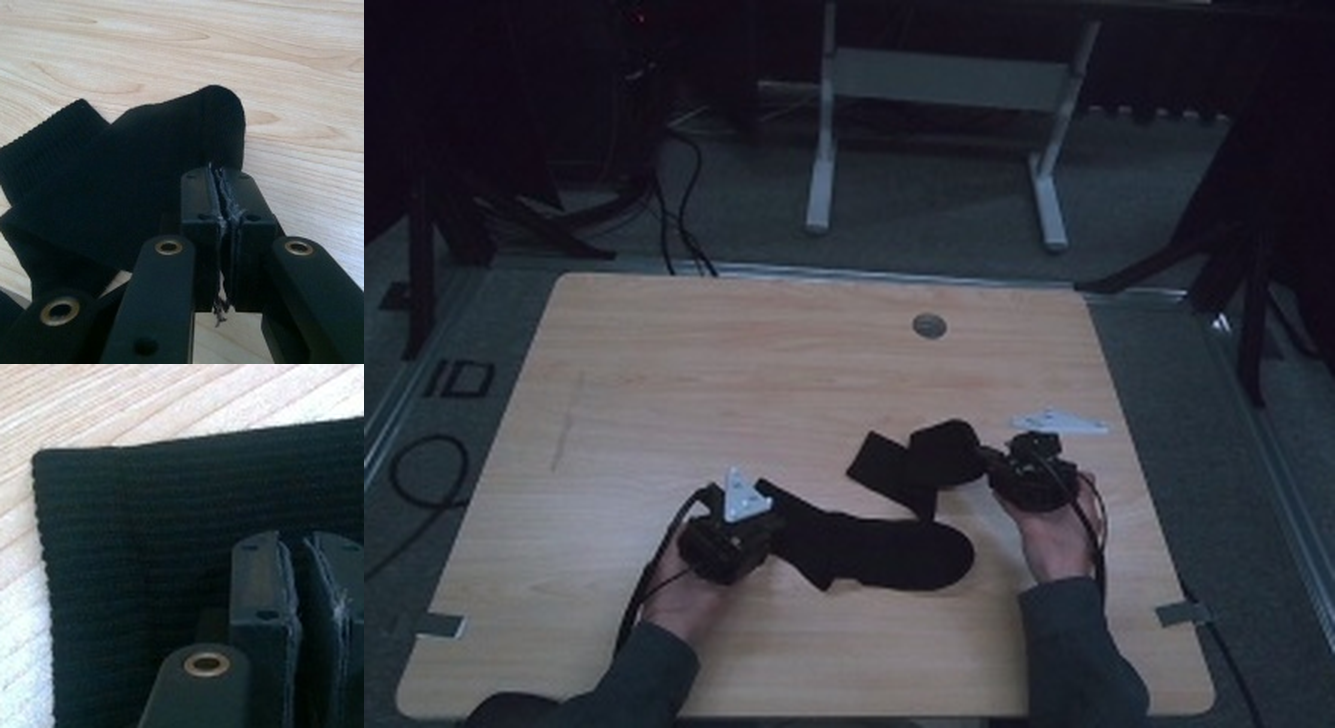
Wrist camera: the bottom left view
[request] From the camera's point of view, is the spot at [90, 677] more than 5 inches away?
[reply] no
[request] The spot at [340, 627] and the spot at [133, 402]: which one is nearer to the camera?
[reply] the spot at [340, 627]
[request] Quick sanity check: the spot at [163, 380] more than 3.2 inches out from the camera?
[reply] yes
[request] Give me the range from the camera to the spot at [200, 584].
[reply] Depth: 4.0 inches.
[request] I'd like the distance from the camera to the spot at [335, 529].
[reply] The depth is 4.2 inches.
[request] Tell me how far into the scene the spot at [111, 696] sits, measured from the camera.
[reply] 3.6 inches.
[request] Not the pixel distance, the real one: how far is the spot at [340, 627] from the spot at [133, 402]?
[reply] Just about 3.7 inches.
